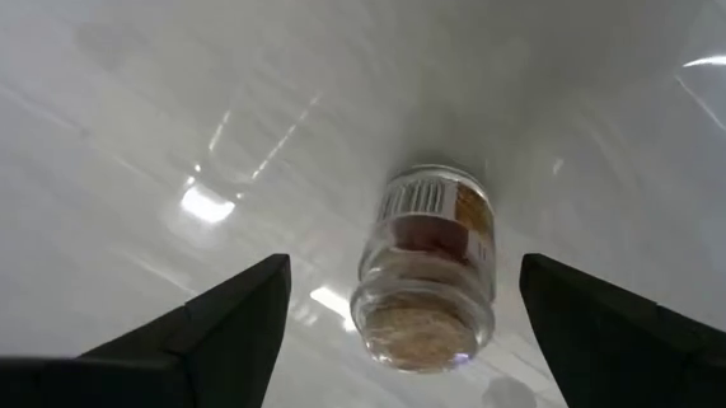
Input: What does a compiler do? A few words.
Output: Translates source code into machine code
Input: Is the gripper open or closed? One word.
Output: Open
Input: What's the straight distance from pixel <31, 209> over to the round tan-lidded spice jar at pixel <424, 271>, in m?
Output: The distance is about 0.204 metres.
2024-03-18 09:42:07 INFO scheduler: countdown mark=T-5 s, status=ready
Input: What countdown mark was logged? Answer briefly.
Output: T-5 s
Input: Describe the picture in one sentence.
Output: A small clear jar with a label and a tan end sits on a shiny pale surface between two black gripper fingers.
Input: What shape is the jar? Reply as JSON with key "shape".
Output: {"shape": "cylindrical"}
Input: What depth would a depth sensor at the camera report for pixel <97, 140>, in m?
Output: Roughly 0.164 metres from the viewpoint.
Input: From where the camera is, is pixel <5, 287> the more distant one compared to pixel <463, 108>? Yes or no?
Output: Yes
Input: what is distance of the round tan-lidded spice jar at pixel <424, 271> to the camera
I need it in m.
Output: Approximately 0.106 metres.
